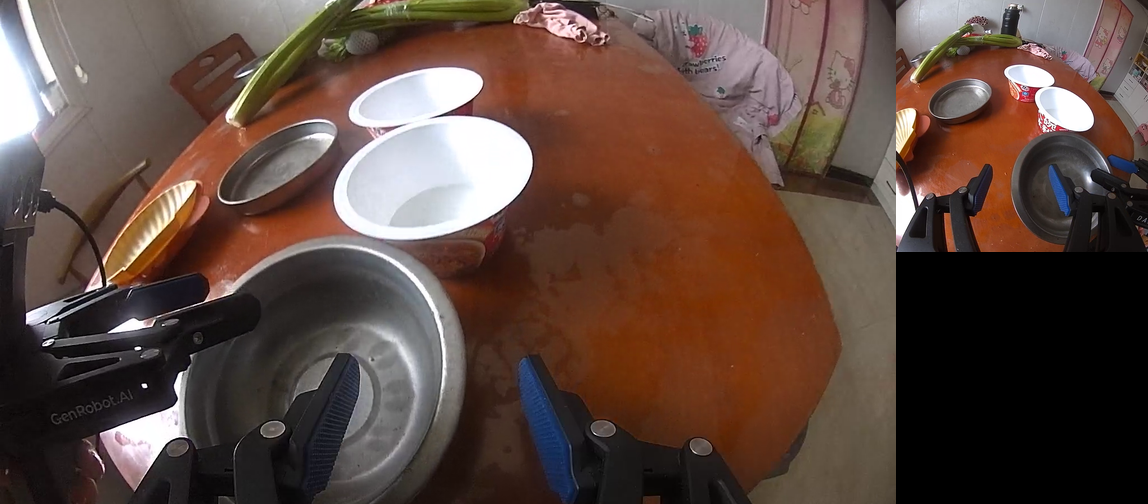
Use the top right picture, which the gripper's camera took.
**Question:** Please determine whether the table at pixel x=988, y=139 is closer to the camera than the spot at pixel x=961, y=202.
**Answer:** no

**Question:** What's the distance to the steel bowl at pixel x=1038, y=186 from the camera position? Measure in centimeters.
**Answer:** 14.5 centimeters

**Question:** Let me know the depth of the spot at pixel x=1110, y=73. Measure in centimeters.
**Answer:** 169.2 centimeters

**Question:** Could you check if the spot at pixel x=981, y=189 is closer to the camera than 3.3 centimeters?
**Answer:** no

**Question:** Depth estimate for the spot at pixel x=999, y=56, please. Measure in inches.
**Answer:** 17.6 inches

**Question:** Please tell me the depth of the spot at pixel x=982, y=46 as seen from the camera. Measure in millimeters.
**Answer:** 556 millimeters

